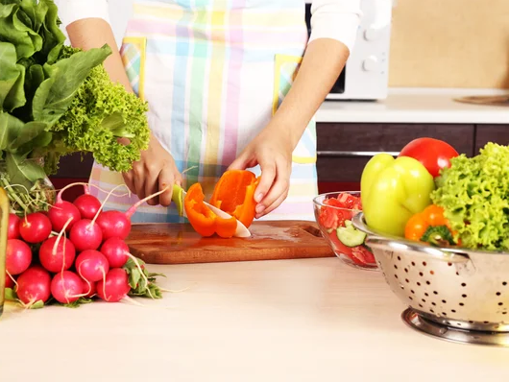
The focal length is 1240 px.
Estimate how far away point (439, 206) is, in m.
1.41
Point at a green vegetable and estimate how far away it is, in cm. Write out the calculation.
Location: (394, 192)
Edge pixels: (379, 231), (407, 156)
Span in the image = sqrt((407 - 379)**2 + (231 - 156)**2) = 80 px
Physical span ~ 9.4 cm
Distance = focal length * physical span / span in the image = 1240 * 9.4 / 80 = 145.7 cm
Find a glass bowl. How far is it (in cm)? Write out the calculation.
Location: (343, 227)
Edge pixels: (327, 193), (362, 268)
Span in the image = sqrt((362 - 327)**2 + (268 - 193)**2) = 83 px
Physical span ~ 11.7 cm
Distance = focal length * physical span / span in the image = 1240 * 11.7 / 83 = 174.8 cm
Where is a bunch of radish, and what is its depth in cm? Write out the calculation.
Location: (75, 254)
Edge pixels: (8, 252), (154, 274)
Span in the image = sqrt((154 - 8)**2 + (274 - 252)**2) = 148 px
Physical span ~ 18.4 cm
Distance = focal length * physical span / span in the image = 1240 * 18.4 / 148 = 154.2 cm
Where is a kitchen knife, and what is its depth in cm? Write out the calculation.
Location: (217, 211)
Edge pixels: (173, 194), (250, 233)
Span in the image = sqrt((250 - 173)**2 + (233 - 194)**2) = 86 px
Physical span ~ 14.0 cm
Distance = focal length * physical span / span in the image = 1240 * 14.0 / 86 = 201.9 cm
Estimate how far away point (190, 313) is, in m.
1.52
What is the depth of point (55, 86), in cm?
156.0
